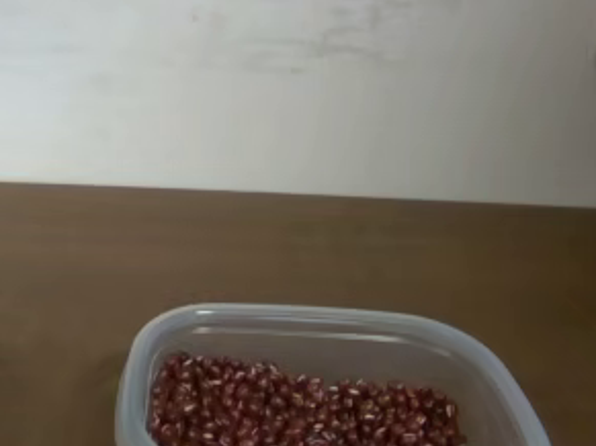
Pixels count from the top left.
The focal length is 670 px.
In terms of distance to the camera, between point column 500, row 285 and point column 447, row 111 the larger belongs to point column 447, row 111.
The estimated distance from point column 152, row 309 to point column 160, row 129 is 215 millimetres.
From the viewpoint of this photo, point column 410, row 260 is 545 millimetres away.
Point column 25, row 221 and point column 152, row 309 differ in depth, and the closer of them is point column 152, row 309.
From the viewpoint of this photo, point column 185, row 232 is 543 millimetres away.
The estimated depth of point column 160, row 129 from the camera is 596 millimetres.
Measured in 3D, the distance from point column 25, row 221 to point column 410, row 260 is 313 millimetres.
